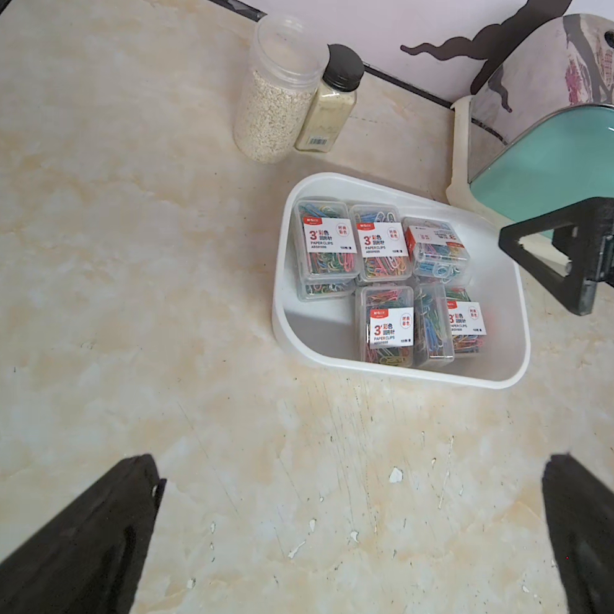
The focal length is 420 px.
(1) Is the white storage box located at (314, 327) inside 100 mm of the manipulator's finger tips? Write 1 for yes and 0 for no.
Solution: 0
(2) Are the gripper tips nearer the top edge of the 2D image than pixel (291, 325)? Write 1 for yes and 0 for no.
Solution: 0
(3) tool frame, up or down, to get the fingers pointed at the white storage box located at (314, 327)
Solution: down
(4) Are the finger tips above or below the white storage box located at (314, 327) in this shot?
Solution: below
